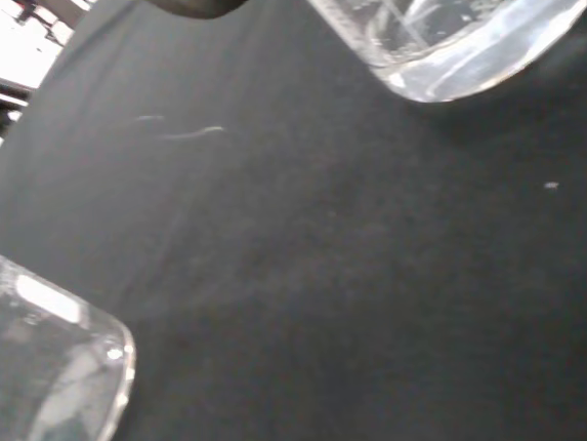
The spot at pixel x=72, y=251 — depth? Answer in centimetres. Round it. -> ~31cm
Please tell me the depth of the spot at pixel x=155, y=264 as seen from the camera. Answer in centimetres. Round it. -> ~23cm
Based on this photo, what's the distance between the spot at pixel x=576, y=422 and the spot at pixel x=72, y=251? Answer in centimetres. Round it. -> ~26cm
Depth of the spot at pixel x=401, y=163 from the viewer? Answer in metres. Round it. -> ~0.16m
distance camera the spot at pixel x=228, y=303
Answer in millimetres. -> ~182mm
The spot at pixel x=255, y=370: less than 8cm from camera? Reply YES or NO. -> NO
